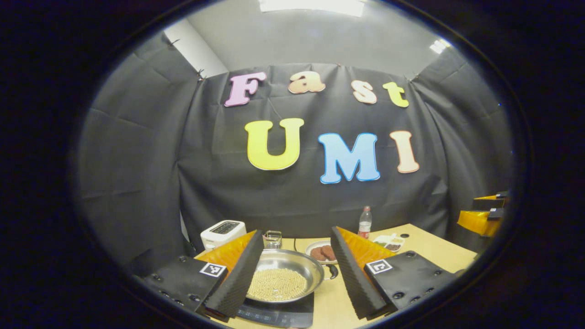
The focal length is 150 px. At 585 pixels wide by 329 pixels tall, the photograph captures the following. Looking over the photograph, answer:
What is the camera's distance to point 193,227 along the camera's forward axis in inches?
30.74

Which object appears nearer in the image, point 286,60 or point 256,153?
point 256,153

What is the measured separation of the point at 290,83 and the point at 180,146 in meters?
0.97

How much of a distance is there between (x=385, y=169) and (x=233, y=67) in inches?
113.67

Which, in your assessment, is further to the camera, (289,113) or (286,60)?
(286,60)

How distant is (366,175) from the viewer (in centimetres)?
80.1

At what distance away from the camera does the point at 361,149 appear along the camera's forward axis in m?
0.81

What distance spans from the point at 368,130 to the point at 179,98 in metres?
1.46

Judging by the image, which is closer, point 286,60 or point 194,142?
point 194,142

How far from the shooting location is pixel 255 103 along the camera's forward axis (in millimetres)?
895

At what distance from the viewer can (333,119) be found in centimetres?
84.9

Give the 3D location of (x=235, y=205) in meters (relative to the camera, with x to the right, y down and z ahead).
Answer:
(-0.346, 0.264, 0.816)

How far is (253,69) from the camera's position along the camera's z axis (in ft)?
3.09

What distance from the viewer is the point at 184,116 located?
0.86m

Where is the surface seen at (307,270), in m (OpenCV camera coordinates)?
(0.053, 0.403, 0.382)

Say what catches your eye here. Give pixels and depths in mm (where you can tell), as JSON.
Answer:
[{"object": "steel pot", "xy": [292, 259], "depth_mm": 428}, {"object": "black induction cooktop", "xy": [279, 311]}]

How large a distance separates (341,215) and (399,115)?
912mm

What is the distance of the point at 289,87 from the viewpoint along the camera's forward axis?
2.928 feet
